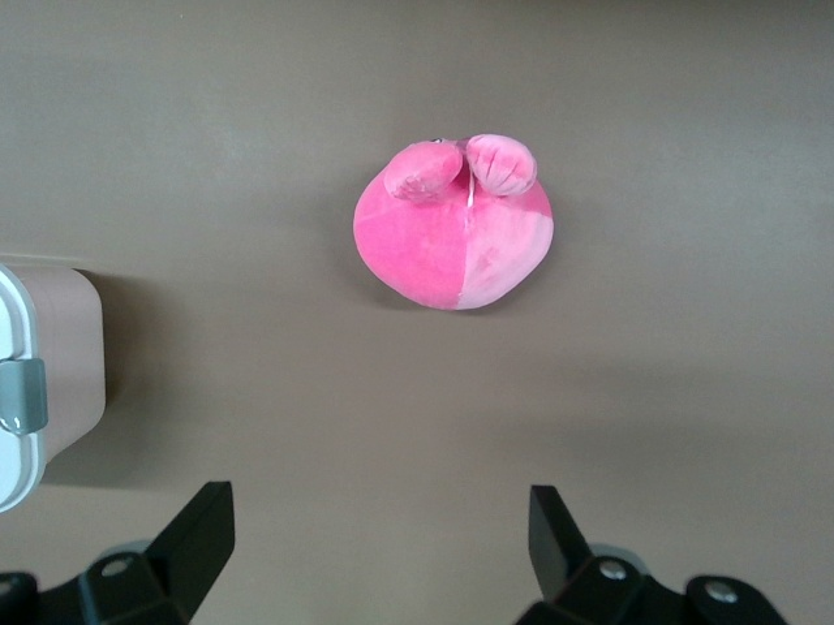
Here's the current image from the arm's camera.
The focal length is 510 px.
Q: If the arm was aimed at the toy but stopped at the white lid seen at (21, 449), on which side of its target did it miss, right or left?
A: Left
Q: For the white lid to have a smaller x coordinate than the toy, which way must the x-axis increase across the image: left or right?
A: Right
Q: With pixel x increasing to the right, is the grey clip's x-coordinate minus the image centre's x negative or positive?
A: Negative
Q: For 'the gripper does not have the grey clip on its ___ side' to be inaccurate in the camera view, which word goes in the blank, left or right?
A: Left
